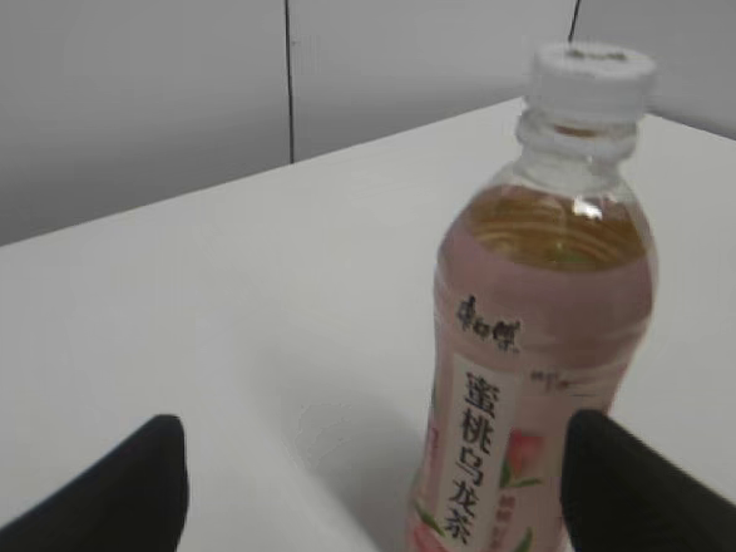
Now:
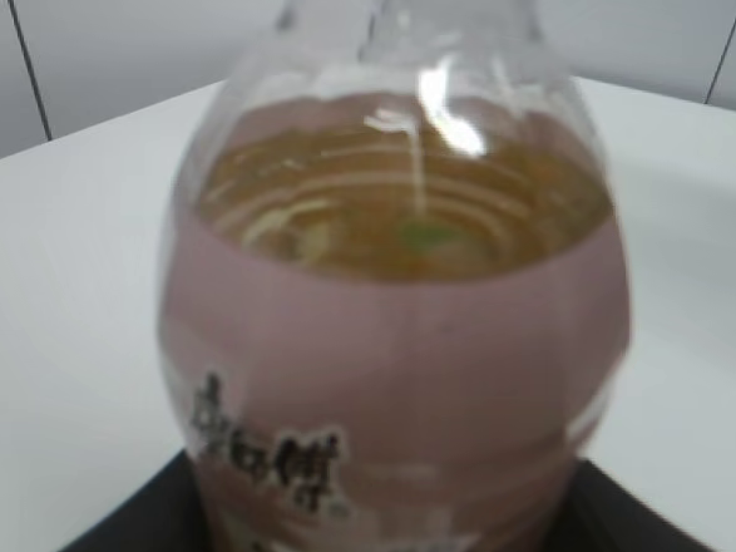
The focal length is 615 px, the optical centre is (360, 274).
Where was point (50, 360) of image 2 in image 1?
[318, 314]
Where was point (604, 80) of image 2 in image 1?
out of view
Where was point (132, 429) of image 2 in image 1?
[367, 366]
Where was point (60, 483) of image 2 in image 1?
[325, 387]
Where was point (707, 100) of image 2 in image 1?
out of view
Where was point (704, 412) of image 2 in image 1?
out of view
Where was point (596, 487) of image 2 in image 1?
on the gripper
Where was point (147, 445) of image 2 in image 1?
[377, 377]
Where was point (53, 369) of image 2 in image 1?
[320, 320]
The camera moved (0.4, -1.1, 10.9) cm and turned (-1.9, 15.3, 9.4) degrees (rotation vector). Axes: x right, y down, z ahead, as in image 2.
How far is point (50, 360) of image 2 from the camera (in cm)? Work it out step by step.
Match in image 1: (318, 314)
Lens distortion: small
With the camera's turn undone = (318, 314) rotated by (1.9, -15.3, -9.4) degrees = (153, 316)
Disparity in x = 153 − 50 = 103 px
Pixels from centre = 153 − 360 = -207 px
Depth = (focal length × move right − pixels from centre × move ahead) ÷ disparity = (615 × 0.4 − (-207) × 10.9) ÷ 103 = (246 − (-2256.3)) ÷ 103 = 2502.3 ÷ 103 = 24.3 cm
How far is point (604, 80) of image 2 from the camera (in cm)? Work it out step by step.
Match in image 1: out of view, so can't triangulate
Depth ≈ 54.4 cm
